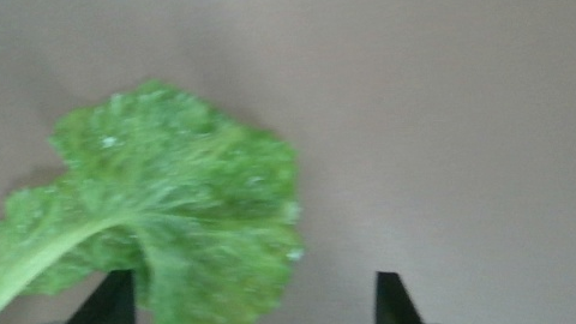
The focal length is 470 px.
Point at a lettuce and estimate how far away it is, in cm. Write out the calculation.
Position in the image: (174, 193)
Edge pixels: (5, 210), (293, 226)
Size in pixels = sqrt((293 - 5)^2 + (226 - 210)^2) = 288 px
Real size ≈ 14.0 cm
Distance from the camera = focal length * real size / size in pixels = 470 * 14.0 / 288 = 22.8 cm
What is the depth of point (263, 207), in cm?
22.9
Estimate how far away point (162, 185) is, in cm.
22.0
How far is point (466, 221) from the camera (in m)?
0.255
